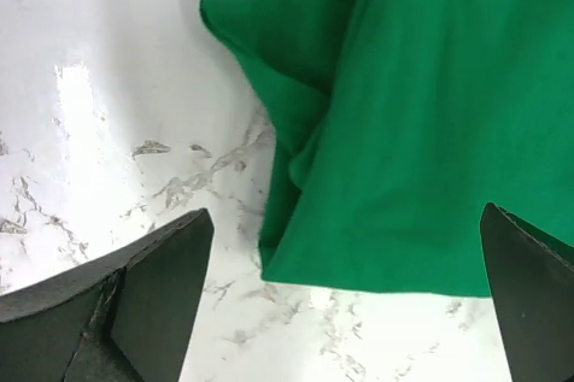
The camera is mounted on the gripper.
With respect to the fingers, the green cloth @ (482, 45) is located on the right.
